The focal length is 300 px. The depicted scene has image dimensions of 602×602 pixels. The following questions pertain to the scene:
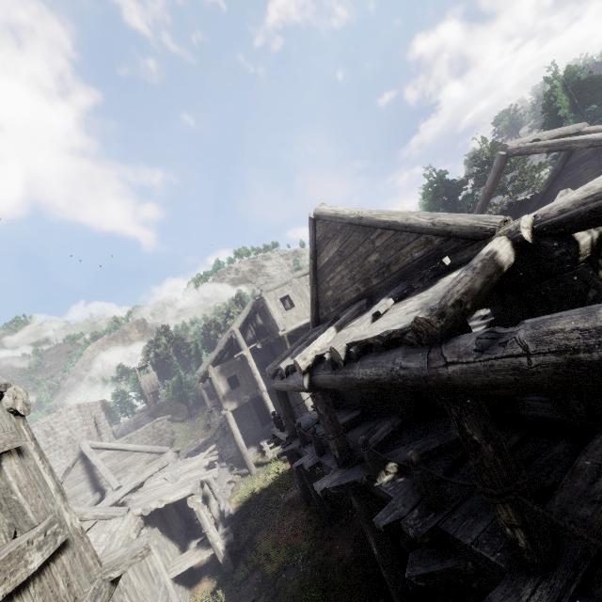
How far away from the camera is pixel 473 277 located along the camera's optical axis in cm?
385

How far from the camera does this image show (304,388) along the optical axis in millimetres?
7297

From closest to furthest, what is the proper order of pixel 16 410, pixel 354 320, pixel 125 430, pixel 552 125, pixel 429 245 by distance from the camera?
pixel 16 410 → pixel 429 245 → pixel 354 320 → pixel 552 125 → pixel 125 430

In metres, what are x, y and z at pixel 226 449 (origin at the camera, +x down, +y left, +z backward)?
(13.52, 6.82, -27.47)

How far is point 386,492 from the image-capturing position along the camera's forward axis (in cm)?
534

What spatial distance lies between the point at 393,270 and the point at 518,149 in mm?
9584

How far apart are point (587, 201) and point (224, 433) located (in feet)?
106

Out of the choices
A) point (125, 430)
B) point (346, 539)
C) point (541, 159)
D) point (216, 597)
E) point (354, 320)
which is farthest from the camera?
point (541, 159)

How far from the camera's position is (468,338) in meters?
3.04

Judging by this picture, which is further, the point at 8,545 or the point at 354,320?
the point at 354,320

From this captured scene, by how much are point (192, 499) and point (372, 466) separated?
34.5ft

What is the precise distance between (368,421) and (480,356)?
6.69m

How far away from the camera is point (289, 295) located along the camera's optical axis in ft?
63.3

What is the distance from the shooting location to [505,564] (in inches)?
126

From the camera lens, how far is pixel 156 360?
76500mm

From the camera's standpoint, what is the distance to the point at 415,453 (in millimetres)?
4520

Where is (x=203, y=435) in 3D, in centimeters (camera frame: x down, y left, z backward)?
(1539, 1110, -3431)

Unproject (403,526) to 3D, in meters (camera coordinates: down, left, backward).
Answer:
(3.30, -1.50, -4.41)

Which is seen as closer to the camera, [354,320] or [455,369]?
[455,369]

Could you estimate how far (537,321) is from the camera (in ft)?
7.79

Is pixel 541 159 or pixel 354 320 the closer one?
pixel 354 320

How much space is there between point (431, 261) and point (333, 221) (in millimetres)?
3115

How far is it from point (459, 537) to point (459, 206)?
106 ft
